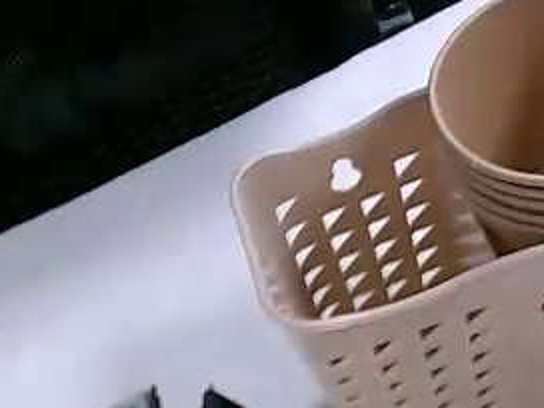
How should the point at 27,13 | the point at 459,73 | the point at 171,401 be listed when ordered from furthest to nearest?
the point at 27,13 → the point at 171,401 → the point at 459,73

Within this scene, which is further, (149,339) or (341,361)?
(149,339)

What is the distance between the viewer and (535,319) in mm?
305

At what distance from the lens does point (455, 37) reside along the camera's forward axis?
283mm

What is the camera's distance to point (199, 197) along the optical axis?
1.615 feet

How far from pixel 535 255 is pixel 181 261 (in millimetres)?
235

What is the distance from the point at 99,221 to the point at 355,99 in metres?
0.156

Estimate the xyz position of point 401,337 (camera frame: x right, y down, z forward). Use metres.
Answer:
(0.041, 0.043, 0.294)

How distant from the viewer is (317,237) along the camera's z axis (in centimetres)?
35.5

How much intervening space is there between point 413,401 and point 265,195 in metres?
0.091

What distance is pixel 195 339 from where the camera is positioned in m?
0.445

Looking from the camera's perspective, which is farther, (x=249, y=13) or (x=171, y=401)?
(x=249, y=13)

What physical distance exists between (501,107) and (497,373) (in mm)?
95

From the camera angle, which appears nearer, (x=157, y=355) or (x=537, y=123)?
(x=537, y=123)

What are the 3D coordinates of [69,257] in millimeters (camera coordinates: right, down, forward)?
(-112, 29, 494)

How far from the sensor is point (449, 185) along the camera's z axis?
345mm

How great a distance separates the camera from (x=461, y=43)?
11.24 inches

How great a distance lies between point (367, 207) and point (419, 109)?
0.163 ft

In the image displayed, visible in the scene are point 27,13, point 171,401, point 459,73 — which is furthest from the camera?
point 27,13

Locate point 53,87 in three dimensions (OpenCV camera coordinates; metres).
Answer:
(-0.151, -0.081, 0.620)

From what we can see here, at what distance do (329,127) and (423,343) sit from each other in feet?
0.684

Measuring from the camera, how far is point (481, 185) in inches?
10.75

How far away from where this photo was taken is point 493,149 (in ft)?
1.056
